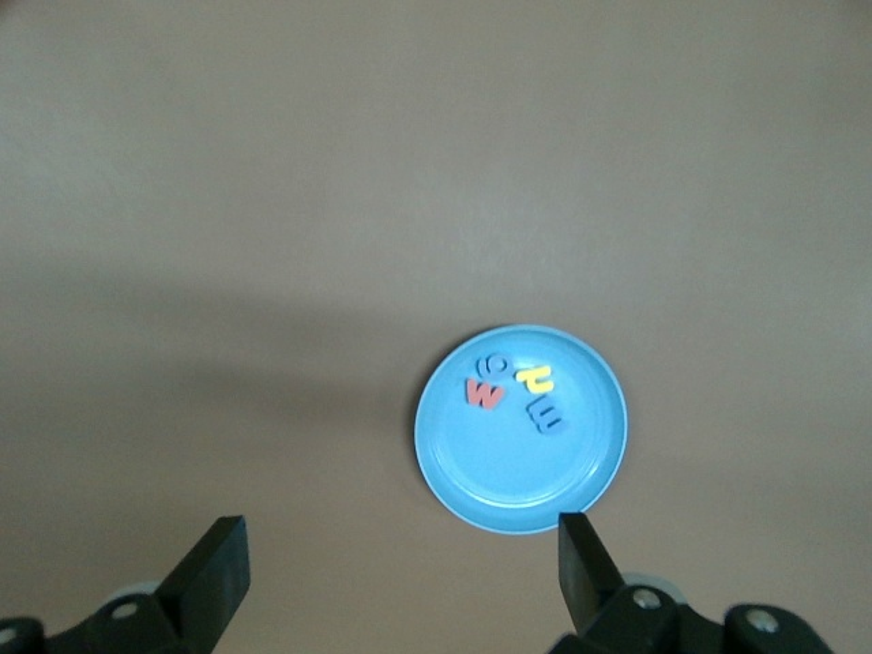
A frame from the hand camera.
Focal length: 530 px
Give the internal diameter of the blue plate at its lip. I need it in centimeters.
about 19 centimetres
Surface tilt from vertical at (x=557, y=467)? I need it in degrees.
about 86 degrees
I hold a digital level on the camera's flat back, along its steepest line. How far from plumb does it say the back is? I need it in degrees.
about 83 degrees
